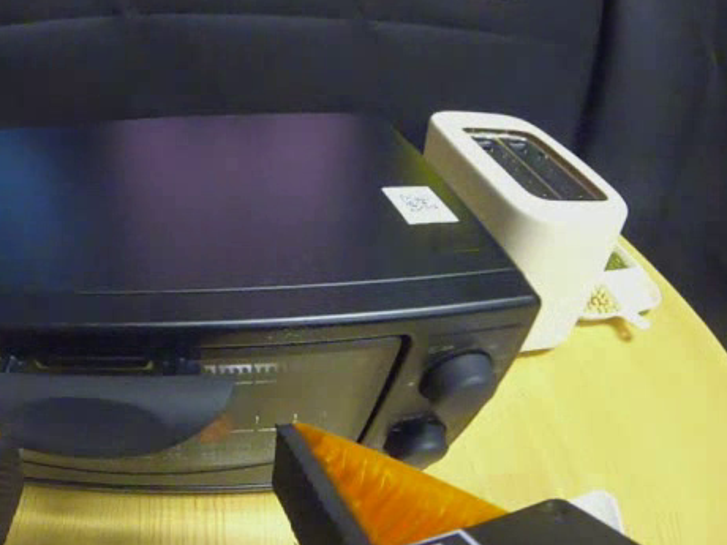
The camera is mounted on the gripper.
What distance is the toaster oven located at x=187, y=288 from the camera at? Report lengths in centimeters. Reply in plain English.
In this image, the depth of the toaster oven located at x=187, y=288 is roughly 18.5cm.
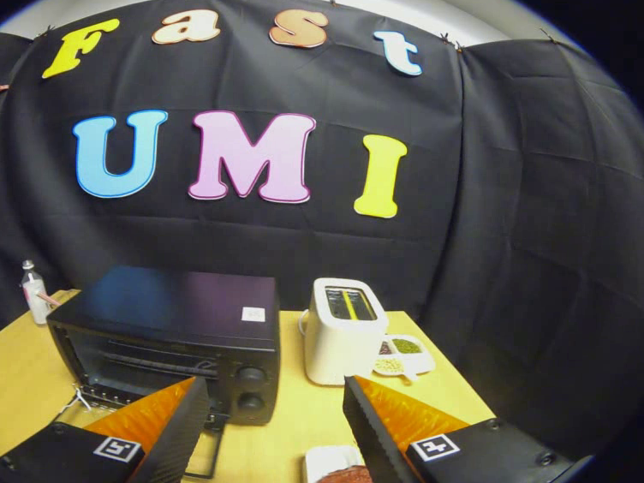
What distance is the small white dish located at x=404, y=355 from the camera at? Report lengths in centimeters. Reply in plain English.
In this image, the depth of the small white dish located at x=404, y=355 is roughly 53.0cm.
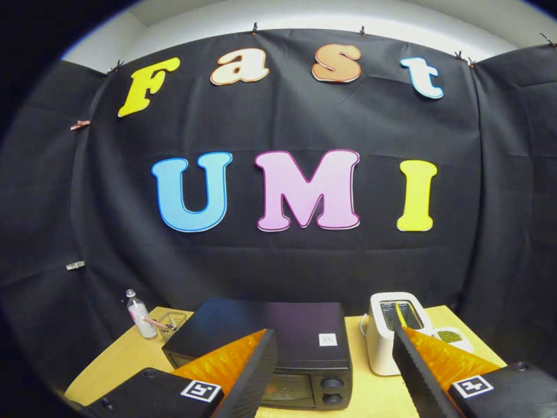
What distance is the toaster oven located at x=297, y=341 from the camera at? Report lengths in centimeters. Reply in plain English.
In this image, the depth of the toaster oven located at x=297, y=341 is roughly 33.7cm.
